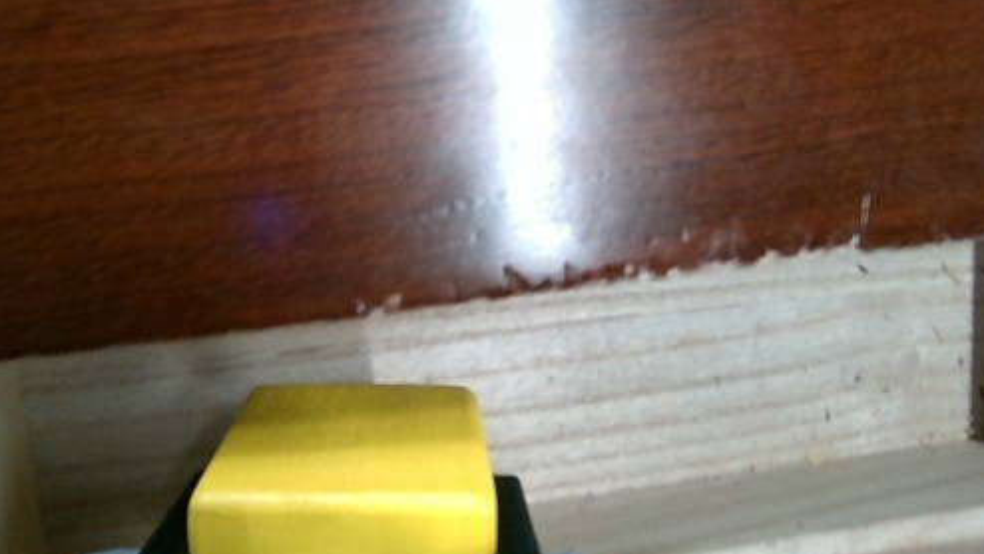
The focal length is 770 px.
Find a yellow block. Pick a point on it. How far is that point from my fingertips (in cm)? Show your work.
Where the fingertips would meet: at (360, 517), depth ≈ 16.4 cm
Yellow block: at (341, 507), depth ≈ 12.2 cm
Forward = object depth − fingertip depth = 12.2 − 16.4 = -4.2 cm
Right of the fingertips ≈ 0.0 cm
Down from the fingertips ≈ -1.7 cm
Straight-line distance = √(forward² + right² + down²) = √((-4.2)² + 0.0² + (-1.7)²) = 4.5 cm
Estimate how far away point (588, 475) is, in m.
0.235
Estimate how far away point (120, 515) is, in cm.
21.6
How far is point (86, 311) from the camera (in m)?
0.126
